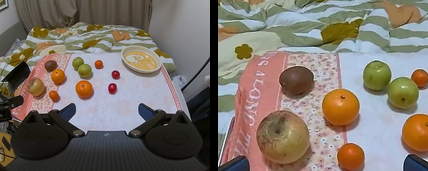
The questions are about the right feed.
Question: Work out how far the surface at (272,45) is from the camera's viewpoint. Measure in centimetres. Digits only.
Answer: 87.0

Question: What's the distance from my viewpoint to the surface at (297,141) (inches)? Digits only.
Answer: 11.5

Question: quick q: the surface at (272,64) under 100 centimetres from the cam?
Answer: Yep

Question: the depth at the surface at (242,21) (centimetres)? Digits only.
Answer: 100.0

